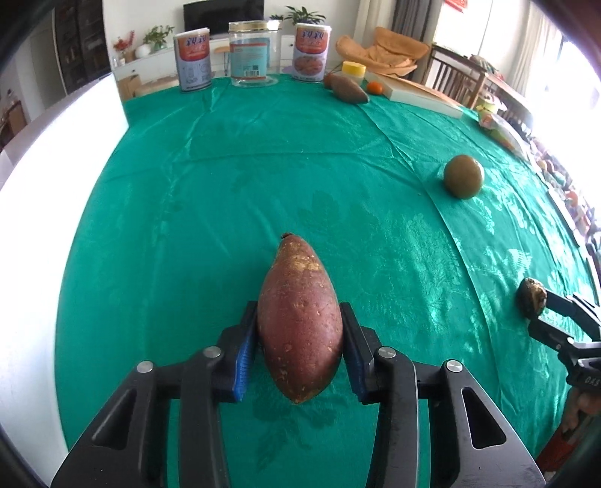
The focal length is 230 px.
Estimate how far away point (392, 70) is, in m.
1.240
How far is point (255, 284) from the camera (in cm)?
14.0
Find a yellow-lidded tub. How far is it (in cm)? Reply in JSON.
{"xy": [353, 70], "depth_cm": 33.7}
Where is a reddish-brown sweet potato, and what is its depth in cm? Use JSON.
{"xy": [299, 323], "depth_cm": 8.8}
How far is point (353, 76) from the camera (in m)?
0.346
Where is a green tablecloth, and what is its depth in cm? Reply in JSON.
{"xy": [225, 195], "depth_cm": 17.7}
